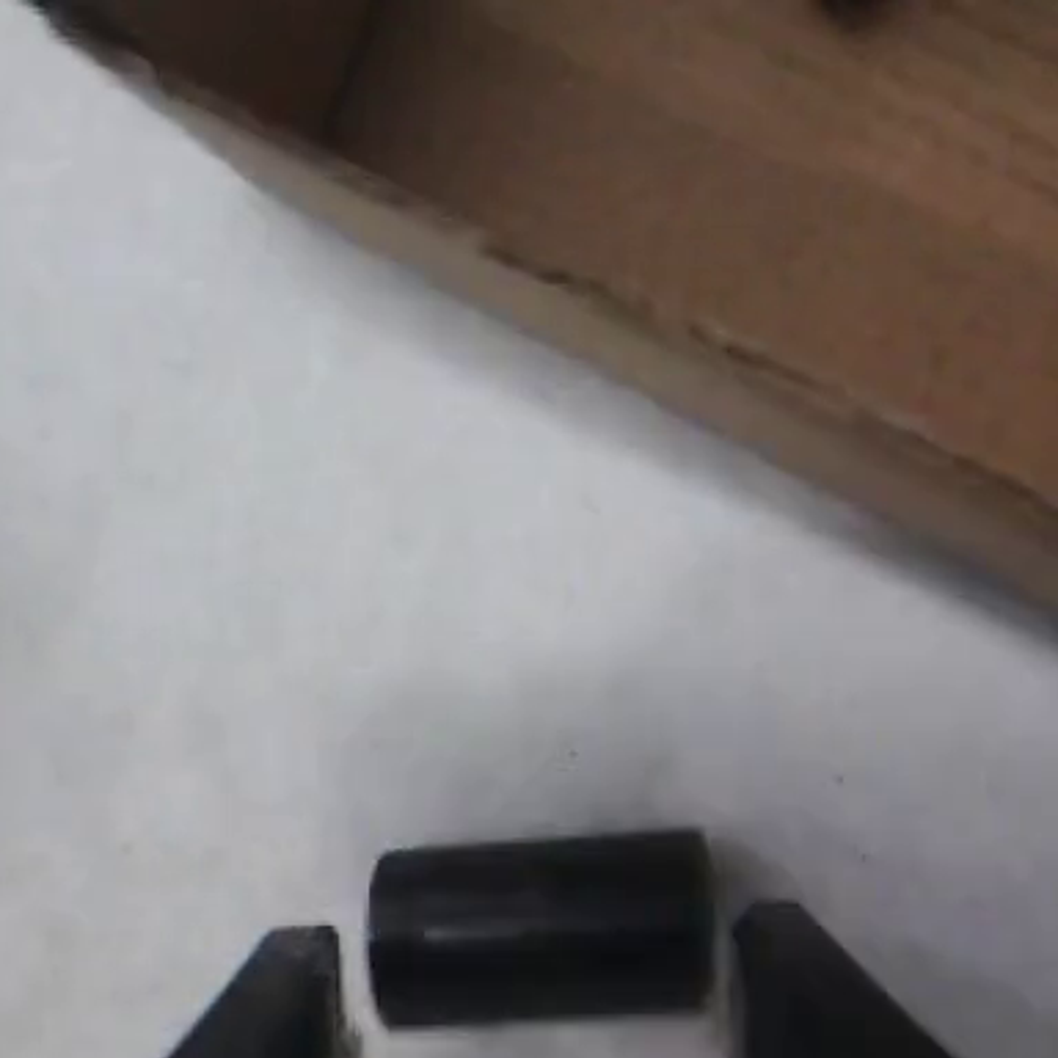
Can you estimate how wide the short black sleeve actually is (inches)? 0.7 in
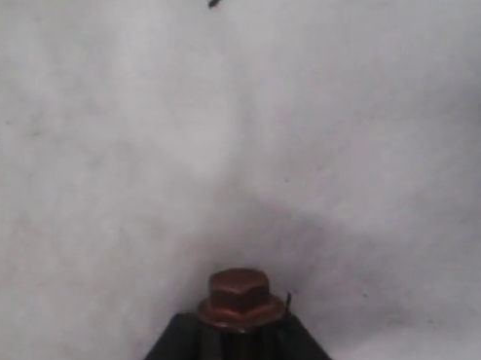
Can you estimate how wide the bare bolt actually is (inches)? 0.7 in
